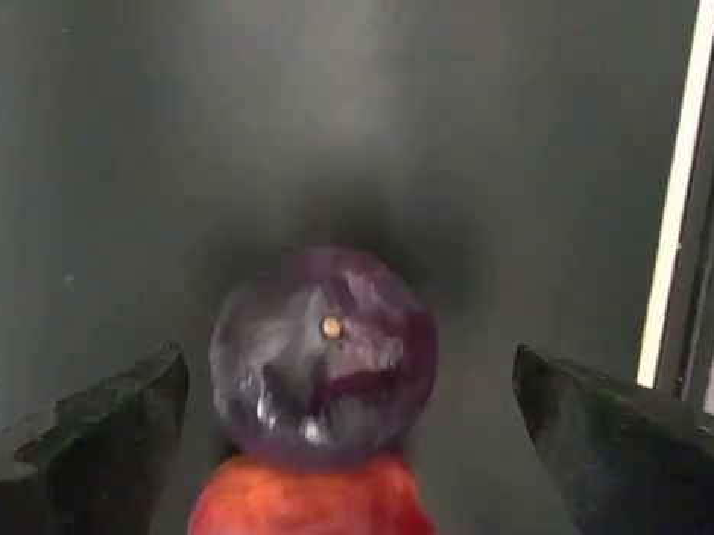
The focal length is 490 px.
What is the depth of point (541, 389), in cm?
9.5
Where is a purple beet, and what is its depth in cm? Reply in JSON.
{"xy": [324, 357], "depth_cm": 13.5}
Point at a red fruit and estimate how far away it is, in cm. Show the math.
Pixel: (306, 509)
Endpoints: (198, 500), (418, 500)
Size in the image = 418 - 198 = 220 px
True size ~ 6.7 cm
Distance = focal length * true size / size in the image = 490 * 6.7 / 220 = 14.9 cm
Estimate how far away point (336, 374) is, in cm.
13.5
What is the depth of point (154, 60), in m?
0.170
